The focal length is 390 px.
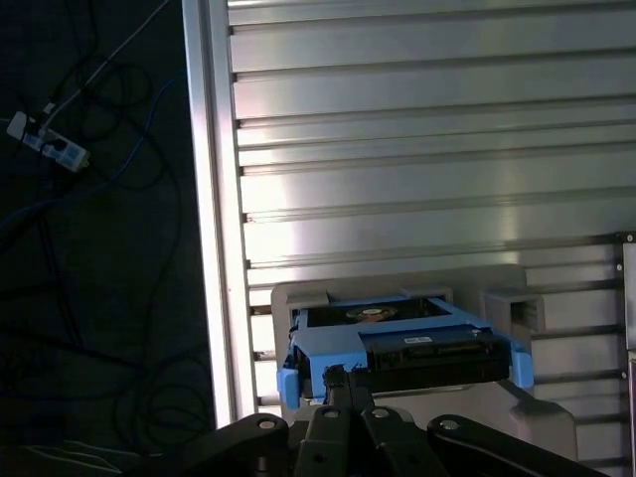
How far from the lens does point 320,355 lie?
0.181 metres

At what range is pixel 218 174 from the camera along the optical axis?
1.090ft

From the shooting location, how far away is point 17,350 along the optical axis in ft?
3.695

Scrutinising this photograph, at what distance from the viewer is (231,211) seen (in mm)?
331

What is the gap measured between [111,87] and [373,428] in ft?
4.205

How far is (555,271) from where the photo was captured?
33.7cm

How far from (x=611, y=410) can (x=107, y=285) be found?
117.2cm

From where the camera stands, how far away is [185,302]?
1140 millimetres

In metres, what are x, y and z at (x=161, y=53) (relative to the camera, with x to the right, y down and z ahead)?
(-0.450, -0.548, 1.122)

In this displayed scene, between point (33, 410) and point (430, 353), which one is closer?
point (430, 353)

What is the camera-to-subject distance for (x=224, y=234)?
1.105 ft

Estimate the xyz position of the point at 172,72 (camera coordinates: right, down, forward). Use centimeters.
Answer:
(-41.9, -49.3, 112.3)

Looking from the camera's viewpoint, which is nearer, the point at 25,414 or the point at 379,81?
the point at 379,81

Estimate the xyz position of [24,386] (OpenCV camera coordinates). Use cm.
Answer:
(-85.6, 41.6, 113.3)

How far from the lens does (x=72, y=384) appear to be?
114.0 centimetres

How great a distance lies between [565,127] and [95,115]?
3.898ft

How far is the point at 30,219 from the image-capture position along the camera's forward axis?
976 mm

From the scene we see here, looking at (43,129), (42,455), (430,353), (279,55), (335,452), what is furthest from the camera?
(42,455)

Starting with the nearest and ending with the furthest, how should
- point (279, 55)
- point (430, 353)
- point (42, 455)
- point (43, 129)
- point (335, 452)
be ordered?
point (335, 452) < point (430, 353) < point (279, 55) < point (43, 129) < point (42, 455)

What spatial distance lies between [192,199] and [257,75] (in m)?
0.861

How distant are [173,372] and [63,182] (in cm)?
62.9

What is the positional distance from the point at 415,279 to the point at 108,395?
115.0 cm

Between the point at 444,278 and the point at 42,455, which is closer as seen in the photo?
the point at 444,278
